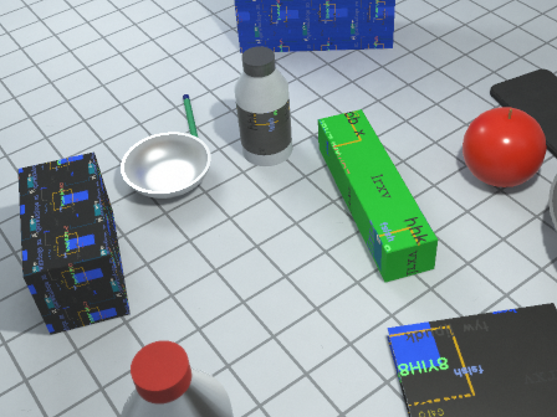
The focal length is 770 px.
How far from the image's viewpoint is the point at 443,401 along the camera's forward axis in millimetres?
559

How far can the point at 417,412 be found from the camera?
55.5 cm

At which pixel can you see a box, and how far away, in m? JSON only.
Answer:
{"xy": [377, 196], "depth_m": 0.666}

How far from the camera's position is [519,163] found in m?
0.67

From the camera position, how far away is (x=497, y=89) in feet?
2.65

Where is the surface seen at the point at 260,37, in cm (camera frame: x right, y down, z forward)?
(-2.1, -19.6, 87.8)

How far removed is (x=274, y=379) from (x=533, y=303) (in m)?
0.22

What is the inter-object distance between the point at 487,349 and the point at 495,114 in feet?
0.72

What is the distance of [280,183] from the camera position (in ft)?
2.44

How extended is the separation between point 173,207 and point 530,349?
0.34 m

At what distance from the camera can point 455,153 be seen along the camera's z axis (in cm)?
75.6

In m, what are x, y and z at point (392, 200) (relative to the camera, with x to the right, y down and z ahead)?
(0.098, -0.007, 0.662)

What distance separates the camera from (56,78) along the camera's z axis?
882mm

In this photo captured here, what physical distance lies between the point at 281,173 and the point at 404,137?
0.436ft

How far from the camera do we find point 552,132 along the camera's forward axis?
0.76 metres
